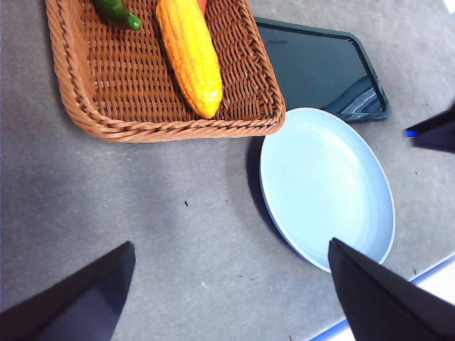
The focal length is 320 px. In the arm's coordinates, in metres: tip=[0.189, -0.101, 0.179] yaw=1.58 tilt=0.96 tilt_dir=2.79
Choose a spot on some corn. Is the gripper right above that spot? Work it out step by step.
Corn: pixel (190, 52)
Where the gripper would land: (140, 301)
Error right in the image ~ 0.003 m
Error up in the image ~ 0.213 m
Image right, in the arm's axes = (cos(yaw), sin(yaw)) = (cos(1.58), sin(1.58)) = (-0.009, 1.000)
Image up, in the arm's axes = (-sin(yaw), cos(yaw)) = (-1.000, -0.009)
Move = error right * image right + error up * image up = 0.003 * (-0.009, 1.000) + 0.213 * (-1.000, -0.009) = (-0.213, 0.001) m
Target = tip + move = (0.189, -0.101) + (-0.213, 0.001) = (-0.024, -0.100) m
Distance to move = sqrt((-0.213)**2 + 0.001**2) = 0.213 m
Lined up (within 0.02 m)? 0.213 >= 0.02, so no
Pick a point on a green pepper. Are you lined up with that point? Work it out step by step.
Green pepper: pixel (118, 11)
Where the gripper would land: (140, 301)
Error right in the image ~ -0.065 m
Error up in the image ~ 0.233 m
Image right, in the arm's axes = (cos(yaw), sin(yaw)) = (cos(1.58), sin(1.58)) = (-0.009, 1.000)
Image up, in the arm's axes = (-sin(yaw), cos(yaw)) = (-1.000, -0.009)
Move = error right * image right + error up * image up = -0.065 * (-0.009, 1.000) + 0.233 * (-1.000, -0.009) = (-0.232, -0.067) m
Target = tip + move = (0.189, -0.101) + (-0.232, -0.067) = (-0.043, -0.168) m
Distance to move = sqrt((-0.232)**2 + (-0.067)**2) = 0.241 m
Lined up (within 0.02 m)? 0.241 >= 0.02, so no
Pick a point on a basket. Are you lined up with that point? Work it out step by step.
Basket: pixel (77, 106)
Where the gripper would land: (140, 301)
Error right in the image ~ -0.073 m
Error up in the image ~ 0.107 m
Image right, in the arm's axes = (cos(yaw), sin(yaw)) = (cos(1.58), sin(1.58)) = (-0.009, 1.000)
Image up, in the arm's axes = (-sin(yaw), cos(yaw)) = (-1.000, -0.009)
Move = error right * image right + error up * image up = -0.073 * (-0.009, 1.000) + 0.107 * (-1.000, -0.009) = (-0.106, -0.074) m
Target = tip + move = (0.189, -0.101) + (-0.106, -0.074) = (0.083, -0.175) m
Distance to move = sqrt((-0.106)**2 + (-0.074)**2) = 0.129 m
Lined up (within 0.02 m)? 0.129 >= 0.02, so no
